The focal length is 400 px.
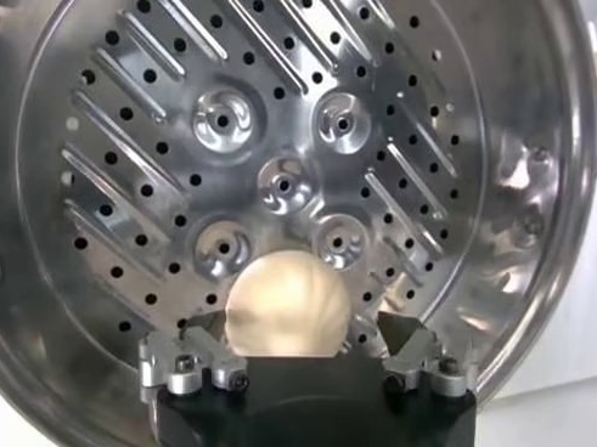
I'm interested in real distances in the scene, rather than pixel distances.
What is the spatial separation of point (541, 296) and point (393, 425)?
14.1 cm

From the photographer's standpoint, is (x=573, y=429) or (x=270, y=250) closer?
(x=270, y=250)

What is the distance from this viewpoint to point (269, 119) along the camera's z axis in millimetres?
225

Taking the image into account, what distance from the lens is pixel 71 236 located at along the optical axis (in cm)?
20.9

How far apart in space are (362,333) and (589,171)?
162mm

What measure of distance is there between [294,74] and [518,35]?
0.394 feet

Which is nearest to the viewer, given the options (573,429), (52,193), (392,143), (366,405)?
(366,405)

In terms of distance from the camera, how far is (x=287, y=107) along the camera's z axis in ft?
0.74

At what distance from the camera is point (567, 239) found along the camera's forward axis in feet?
0.71

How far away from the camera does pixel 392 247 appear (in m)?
0.27

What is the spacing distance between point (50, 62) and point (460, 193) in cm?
25.1

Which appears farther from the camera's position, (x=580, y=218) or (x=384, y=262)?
(x=384, y=262)

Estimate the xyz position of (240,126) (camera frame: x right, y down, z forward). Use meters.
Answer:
(-0.033, -0.054, 0.222)

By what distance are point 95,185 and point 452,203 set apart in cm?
22.4

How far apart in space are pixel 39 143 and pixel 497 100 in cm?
25.9

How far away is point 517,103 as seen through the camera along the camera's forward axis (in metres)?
0.24

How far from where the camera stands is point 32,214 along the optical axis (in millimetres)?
192

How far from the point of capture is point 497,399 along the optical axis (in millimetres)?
532

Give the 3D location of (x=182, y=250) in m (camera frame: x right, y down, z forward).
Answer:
(-0.068, 0.016, 0.232)

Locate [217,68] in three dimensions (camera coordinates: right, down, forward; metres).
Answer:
(-0.044, -0.083, 0.211)

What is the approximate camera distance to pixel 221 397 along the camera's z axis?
5.49 inches

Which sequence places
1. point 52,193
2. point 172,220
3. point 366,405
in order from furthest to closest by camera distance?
point 172,220, point 52,193, point 366,405
